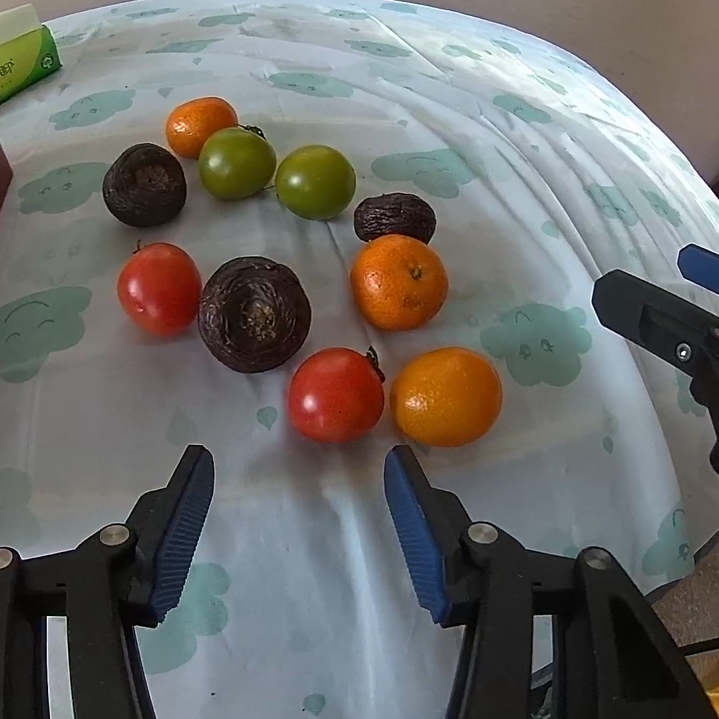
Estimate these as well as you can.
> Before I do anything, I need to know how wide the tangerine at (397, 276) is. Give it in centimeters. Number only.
3.7
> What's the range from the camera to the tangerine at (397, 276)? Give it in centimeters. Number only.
14.4
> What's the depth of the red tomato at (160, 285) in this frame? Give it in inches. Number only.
5.4
